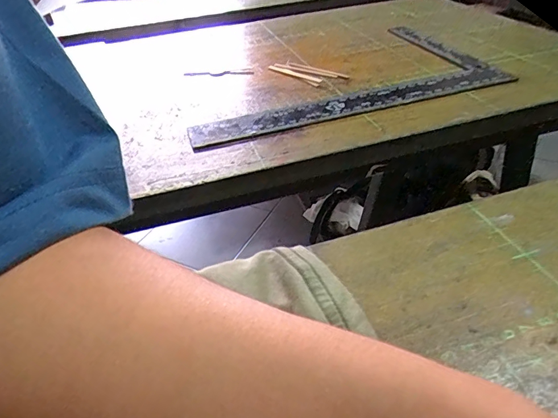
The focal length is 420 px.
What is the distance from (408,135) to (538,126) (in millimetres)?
159

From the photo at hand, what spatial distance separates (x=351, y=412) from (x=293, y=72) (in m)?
0.413

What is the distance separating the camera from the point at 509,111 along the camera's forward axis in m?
0.360

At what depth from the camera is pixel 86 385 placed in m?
0.118

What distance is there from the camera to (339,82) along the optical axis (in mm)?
423

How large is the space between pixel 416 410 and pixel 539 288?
5.42 inches

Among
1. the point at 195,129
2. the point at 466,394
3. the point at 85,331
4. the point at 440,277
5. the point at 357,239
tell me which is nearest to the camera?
the point at 466,394

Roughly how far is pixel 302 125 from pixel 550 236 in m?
0.197

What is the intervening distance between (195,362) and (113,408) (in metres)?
0.026

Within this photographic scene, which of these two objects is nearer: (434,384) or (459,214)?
(434,384)

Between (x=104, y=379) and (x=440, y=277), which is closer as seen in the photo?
(x=104, y=379)

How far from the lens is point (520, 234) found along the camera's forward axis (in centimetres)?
22.9

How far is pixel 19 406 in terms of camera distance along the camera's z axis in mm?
121

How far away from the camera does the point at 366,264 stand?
22.3cm

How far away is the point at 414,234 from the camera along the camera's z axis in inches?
9.31

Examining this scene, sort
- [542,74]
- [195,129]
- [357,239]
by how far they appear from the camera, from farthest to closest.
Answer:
[542,74] → [195,129] → [357,239]

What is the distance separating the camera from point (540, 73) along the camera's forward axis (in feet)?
1.474

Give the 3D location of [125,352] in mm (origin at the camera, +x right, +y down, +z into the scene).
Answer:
(-44, 41, 119)

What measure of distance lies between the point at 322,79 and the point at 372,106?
3.42 inches

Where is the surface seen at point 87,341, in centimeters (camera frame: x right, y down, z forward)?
(-5.6, 3.9, 12.2)

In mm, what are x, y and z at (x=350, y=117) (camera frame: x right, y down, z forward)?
(61, -79, 359)

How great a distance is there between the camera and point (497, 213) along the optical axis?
25.0 cm
